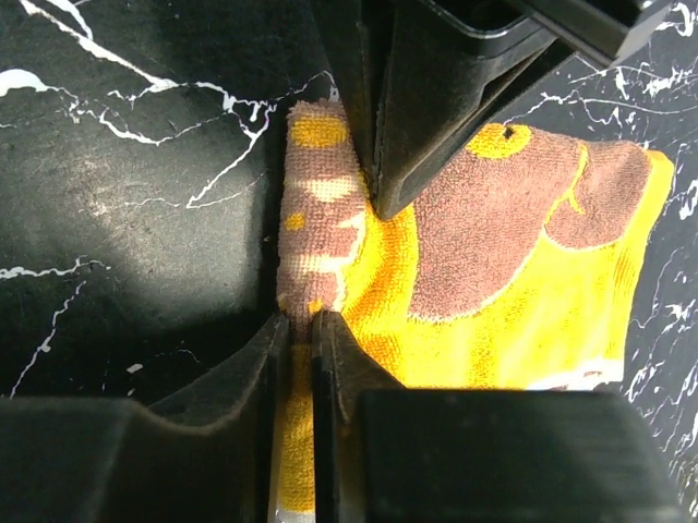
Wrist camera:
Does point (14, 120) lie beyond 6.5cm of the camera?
yes
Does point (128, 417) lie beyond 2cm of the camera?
yes
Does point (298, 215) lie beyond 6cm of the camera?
yes
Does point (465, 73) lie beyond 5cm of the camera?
yes
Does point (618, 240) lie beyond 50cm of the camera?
no
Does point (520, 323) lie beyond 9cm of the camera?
yes
